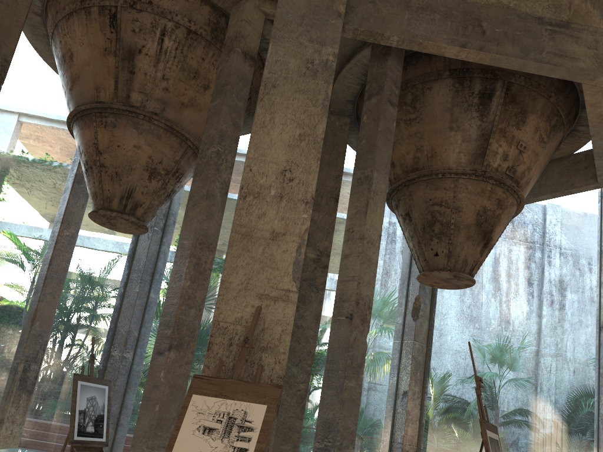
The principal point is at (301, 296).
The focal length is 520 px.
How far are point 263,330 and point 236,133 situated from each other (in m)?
3.11

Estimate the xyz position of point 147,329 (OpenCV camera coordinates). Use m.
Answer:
(-10.29, 2.27, 34.59)

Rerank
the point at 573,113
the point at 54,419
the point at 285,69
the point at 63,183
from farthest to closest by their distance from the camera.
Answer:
the point at 63,183 > the point at 54,419 > the point at 573,113 > the point at 285,69

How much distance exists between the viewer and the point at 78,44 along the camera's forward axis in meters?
6.70

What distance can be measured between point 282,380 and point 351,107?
5757 millimetres

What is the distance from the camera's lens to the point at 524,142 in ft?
22.6

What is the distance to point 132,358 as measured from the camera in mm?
9414

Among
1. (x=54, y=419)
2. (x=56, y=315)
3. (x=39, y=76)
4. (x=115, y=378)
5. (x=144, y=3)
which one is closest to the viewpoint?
(x=144, y=3)

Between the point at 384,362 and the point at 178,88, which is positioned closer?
the point at 178,88

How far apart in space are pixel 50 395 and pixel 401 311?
2602 cm

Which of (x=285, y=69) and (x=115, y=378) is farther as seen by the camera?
(x=115, y=378)

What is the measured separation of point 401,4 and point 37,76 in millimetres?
20978

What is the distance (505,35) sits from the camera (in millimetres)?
5945

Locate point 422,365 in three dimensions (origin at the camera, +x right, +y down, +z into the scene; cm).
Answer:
(229, 132, 981)

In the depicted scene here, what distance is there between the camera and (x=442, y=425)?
45.2m

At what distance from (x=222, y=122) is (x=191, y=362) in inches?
109

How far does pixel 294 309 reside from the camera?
13.4ft

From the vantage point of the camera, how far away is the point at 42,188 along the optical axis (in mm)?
41937

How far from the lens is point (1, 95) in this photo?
21.4 m

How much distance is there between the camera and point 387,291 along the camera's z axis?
1810 inches

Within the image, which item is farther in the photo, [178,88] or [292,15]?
[178,88]

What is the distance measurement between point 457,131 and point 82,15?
5.05 meters

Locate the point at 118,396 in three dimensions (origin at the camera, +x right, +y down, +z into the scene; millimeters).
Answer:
(-3248, 1779, 9163)
